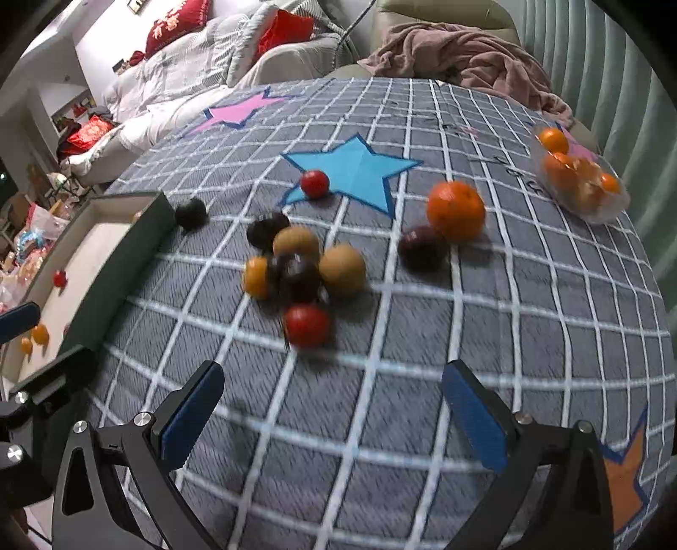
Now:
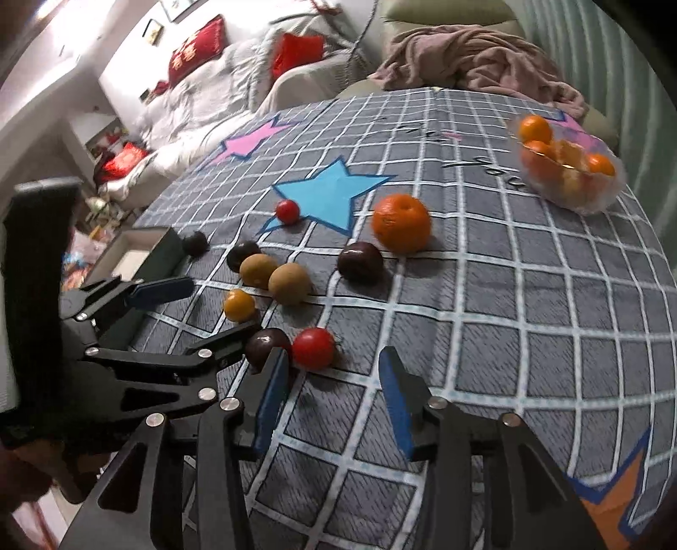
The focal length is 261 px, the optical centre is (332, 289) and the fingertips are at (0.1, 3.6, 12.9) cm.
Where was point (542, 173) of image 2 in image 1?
[560, 182]
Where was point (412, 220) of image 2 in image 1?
[473, 209]
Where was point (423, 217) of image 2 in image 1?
[480, 207]
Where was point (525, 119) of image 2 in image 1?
[545, 130]
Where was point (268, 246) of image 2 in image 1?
[296, 221]
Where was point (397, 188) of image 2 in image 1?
[430, 175]
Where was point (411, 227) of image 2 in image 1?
[472, 217]
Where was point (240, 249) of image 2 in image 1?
[269, 221]
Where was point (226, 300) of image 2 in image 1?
[245, 282]
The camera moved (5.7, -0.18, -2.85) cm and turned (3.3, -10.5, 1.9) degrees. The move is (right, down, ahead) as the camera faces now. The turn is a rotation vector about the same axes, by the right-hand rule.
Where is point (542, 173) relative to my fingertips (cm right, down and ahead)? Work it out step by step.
In image 1: (560, 182)
Lens distortion: too large to triangulate
Depth by eye ~ 14.0 cm
Right of the camera ~ 16.6 cm
Down from the camera ~ -9.2 cm
From the fingertips = (right, down, depth) - fingertips = (16.6, -9.2, 14.0) - (0.1, 3.6, 12.9) = (16.5, -12.8, 1.1) cm
Between the fingers? no
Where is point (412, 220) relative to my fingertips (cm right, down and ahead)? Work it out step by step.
In image 1: (473, 209)
Lens distortion: too large to triangulate
Depth by eye ~ 14.4 cm
Right of the camera ~ 4.7 cm
Down from the camera ~ -4.0 cm
From the fingertips = (right, down, depth) - fingertips = (4.7, -4.0, 14.4) - (0.1, 3.6, 12.9) = (4.6, -7.6, 1.5) cm
Between the fingers? no
